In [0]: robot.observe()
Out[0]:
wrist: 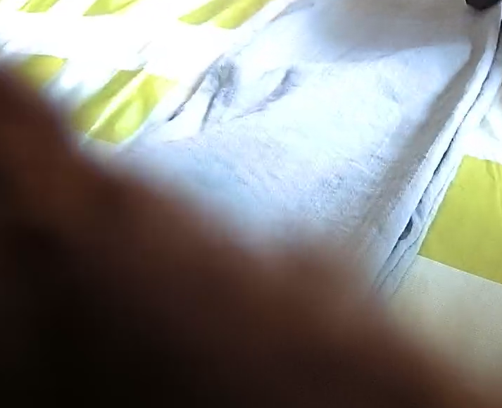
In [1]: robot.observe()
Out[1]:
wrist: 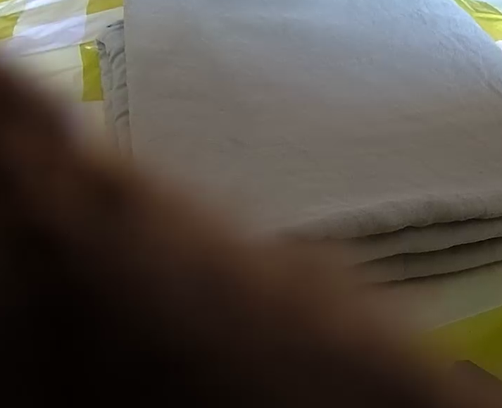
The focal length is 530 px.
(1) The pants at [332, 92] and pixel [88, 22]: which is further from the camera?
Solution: pixel [88, 22]
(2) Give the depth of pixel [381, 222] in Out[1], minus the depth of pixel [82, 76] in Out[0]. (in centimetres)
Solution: -17.1 cm
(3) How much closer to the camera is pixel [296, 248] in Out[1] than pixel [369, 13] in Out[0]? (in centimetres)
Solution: 15.0 cm
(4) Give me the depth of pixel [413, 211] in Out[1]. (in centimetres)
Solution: 16.4 cm
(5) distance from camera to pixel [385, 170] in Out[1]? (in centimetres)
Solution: 18.0 cm
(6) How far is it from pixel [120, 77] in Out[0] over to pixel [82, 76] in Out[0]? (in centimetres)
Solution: 3.4 cm
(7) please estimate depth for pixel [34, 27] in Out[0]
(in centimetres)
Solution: 42.0 cm
